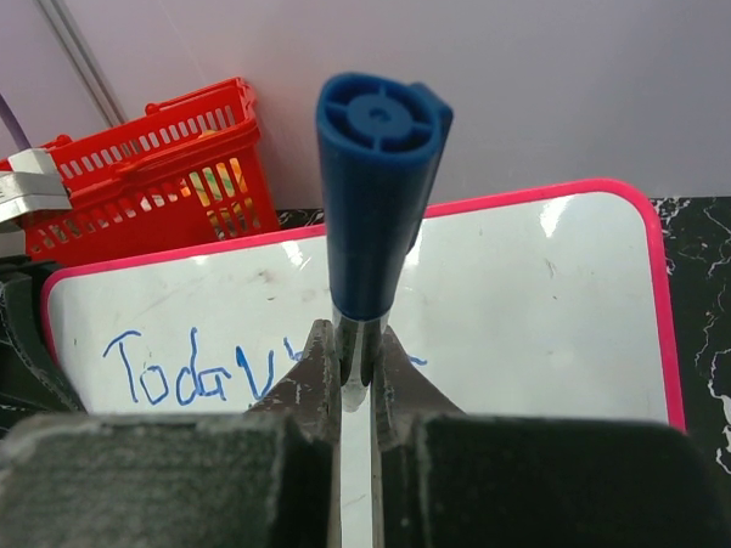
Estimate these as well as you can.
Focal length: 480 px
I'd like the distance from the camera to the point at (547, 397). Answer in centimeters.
About 22 cm
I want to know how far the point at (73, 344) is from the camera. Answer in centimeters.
About 30 cm
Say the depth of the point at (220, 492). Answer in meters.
About 0.03 m
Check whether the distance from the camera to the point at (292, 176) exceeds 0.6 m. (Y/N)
Y
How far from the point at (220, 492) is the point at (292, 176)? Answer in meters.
About 0.83 m
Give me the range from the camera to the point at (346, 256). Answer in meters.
About 0.07 m
